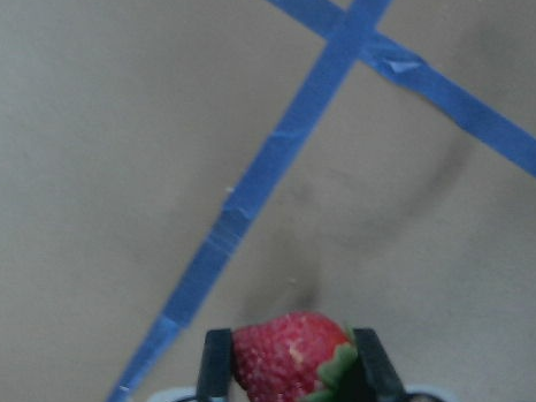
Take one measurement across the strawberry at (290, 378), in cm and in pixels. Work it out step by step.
Physical size ≈ 2.8 cm
Edge pixels: (236, 378), (350, 378)
Apparent size = 350 - 236 = 114 px
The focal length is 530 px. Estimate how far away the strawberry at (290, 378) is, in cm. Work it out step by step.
Depth = focal length · physical size / apparent size = 530 · 2.8 / 114 = 13.0 cm
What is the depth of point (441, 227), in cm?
16.6
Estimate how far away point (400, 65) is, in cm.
15.6
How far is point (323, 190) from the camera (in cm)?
16.1
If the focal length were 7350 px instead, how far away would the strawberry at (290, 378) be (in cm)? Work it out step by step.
Depth = focal length · physical size / apparent size = 7350 · 2.8 / 114 = 180.5 cm
